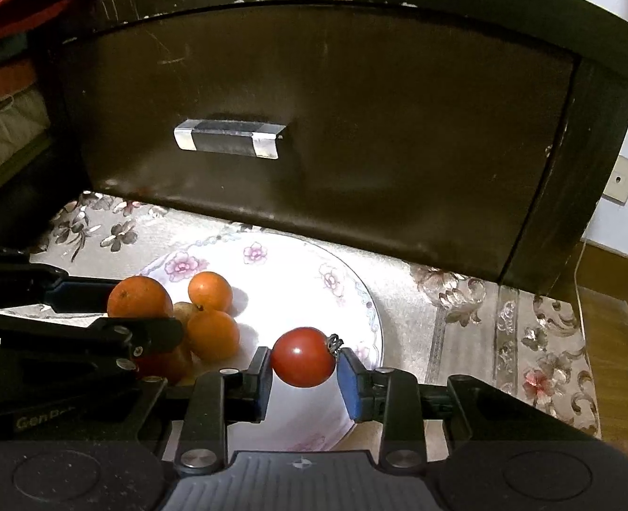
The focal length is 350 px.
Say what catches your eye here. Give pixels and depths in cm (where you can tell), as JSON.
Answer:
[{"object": "red tomato", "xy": [302, 355], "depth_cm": 12.9}, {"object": "wall socket", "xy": [621, 178]}]

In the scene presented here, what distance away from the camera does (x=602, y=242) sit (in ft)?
1.755

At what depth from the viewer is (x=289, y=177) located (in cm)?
26.1

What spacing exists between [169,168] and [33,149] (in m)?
0.215

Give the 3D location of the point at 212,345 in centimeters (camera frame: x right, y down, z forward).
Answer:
(-5.9, 5.2, 19.2)

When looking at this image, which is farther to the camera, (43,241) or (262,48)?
(43,241)

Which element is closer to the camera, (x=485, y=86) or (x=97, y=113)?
(x=485, y=86)

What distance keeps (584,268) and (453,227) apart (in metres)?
0.581

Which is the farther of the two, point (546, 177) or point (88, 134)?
point (88, 134)

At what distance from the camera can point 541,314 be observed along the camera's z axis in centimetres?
22.7

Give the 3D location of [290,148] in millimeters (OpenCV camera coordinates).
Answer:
(-16, -77, 244)

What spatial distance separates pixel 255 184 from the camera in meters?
0.276

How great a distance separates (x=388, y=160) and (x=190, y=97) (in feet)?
0.514

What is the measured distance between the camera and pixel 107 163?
12.70 inches

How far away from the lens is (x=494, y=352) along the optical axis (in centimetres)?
21.1

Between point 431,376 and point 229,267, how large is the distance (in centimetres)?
16.1

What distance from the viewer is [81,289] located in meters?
0.142

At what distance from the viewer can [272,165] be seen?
25.9cm
